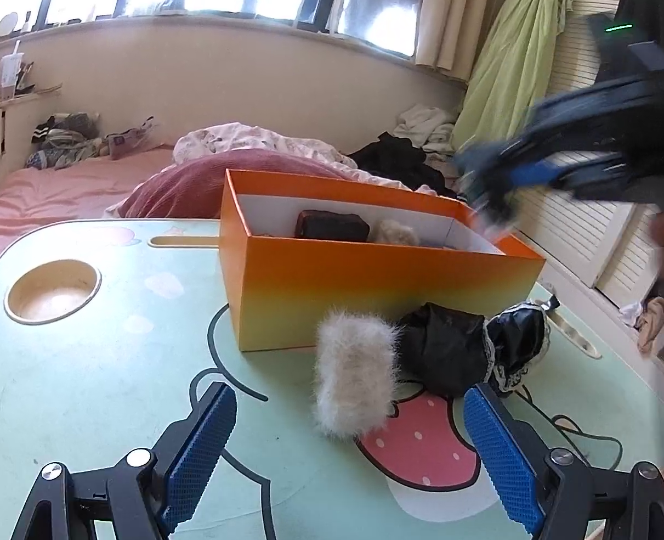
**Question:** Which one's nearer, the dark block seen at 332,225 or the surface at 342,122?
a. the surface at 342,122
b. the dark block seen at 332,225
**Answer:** b. the dark block seen at 332,225

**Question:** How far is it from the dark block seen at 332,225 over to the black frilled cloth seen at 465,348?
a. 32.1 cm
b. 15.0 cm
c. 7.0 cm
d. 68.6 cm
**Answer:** b. 15.0 cm

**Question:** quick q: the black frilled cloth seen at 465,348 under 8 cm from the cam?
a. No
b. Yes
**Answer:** a. No

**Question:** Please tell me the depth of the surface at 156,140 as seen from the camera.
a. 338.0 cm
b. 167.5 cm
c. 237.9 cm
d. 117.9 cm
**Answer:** d. 117.9 cm

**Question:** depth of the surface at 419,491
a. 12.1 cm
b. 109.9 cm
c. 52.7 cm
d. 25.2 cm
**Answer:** a. 12.1 cm

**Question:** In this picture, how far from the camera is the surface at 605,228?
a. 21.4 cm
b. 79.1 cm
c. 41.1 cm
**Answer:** b. 79.1 cm

